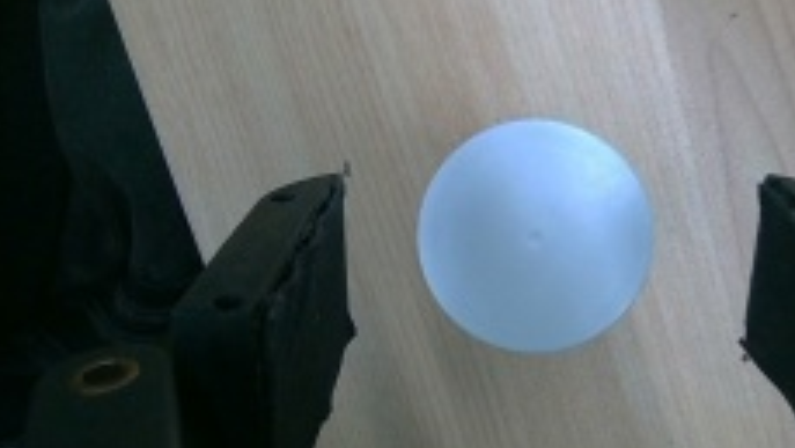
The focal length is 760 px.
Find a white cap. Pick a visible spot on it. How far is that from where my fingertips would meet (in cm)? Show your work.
Where the fingertips would meet: at (544, 224), depth: about 11.2 cm
White cap: at (532, 210), depth: about 12.9 cm
Ahead = object depth - fingertip depth = 12.9 - 11.2 = 1.7 cm
Right of the fingertips: about -0.1 cm
Down from the fingertips: about -0.1 cm
Distance = sqrt(ahead^2 + right^2 + down^2) = sqrt(1.7^2 + (-0.1)^2 + (-0.1)^2) = 1.7 cm
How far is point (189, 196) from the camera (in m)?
0.18
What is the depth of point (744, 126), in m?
0.18
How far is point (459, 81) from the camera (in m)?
0.18
